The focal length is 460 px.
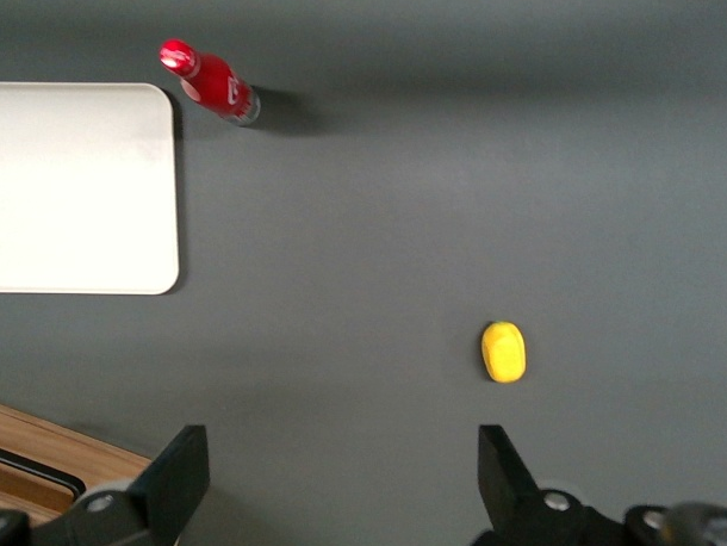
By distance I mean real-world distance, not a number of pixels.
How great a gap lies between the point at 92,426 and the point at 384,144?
55.5 centimetres

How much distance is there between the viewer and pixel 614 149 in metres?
0.578

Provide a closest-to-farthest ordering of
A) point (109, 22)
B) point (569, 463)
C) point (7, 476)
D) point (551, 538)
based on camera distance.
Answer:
1. point (551, 538)
2. point (7, 476)
3. point (109, 22)
4. point (569, 463)

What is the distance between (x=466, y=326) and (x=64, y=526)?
55.4cm

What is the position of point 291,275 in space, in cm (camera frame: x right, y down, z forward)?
(-9.5, 0.4, 60.5)

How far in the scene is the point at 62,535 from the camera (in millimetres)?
94

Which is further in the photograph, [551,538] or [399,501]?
[399,501]

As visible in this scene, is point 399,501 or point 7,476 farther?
point 399,501

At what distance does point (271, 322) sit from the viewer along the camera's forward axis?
24.13 inches

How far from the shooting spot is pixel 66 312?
0.616 m

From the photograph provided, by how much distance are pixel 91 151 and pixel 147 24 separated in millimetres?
175

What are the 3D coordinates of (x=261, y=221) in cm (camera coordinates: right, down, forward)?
(-13.2, -6.7, 59.6)

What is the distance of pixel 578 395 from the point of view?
61.9cm

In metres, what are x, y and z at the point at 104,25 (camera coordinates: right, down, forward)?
(-0.322, -0.308, 0.570)

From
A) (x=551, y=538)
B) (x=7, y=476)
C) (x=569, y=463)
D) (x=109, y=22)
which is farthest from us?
(x=569, y=463)

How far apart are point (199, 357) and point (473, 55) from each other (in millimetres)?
528

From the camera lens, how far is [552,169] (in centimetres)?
58.2

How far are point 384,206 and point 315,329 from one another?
0.186 metres

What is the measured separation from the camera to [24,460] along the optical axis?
51.2 centimetres

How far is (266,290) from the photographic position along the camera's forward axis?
1.994 ft

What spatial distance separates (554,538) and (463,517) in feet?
2.121

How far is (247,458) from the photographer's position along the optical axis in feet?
2.094
